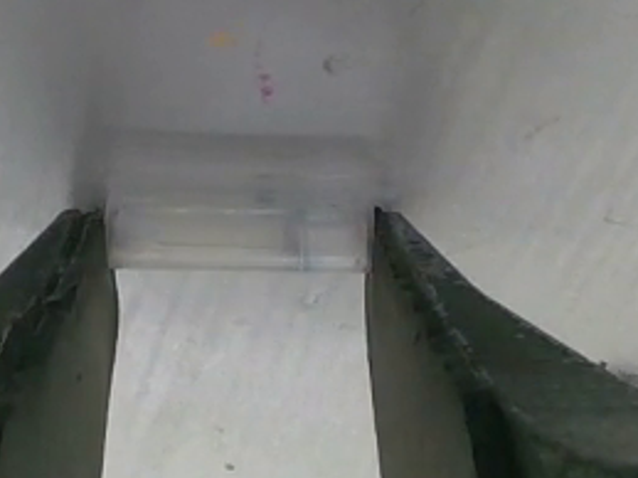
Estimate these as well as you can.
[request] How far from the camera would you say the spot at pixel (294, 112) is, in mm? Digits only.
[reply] 140
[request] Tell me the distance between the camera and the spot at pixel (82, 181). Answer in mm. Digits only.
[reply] 146
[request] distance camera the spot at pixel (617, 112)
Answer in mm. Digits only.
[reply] 142
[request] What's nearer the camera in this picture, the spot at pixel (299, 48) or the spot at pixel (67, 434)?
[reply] spot at pixel (67, 434)
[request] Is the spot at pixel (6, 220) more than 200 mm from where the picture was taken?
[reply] No.
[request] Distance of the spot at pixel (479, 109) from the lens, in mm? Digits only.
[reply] 141
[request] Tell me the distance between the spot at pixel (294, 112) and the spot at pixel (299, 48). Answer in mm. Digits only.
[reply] 10
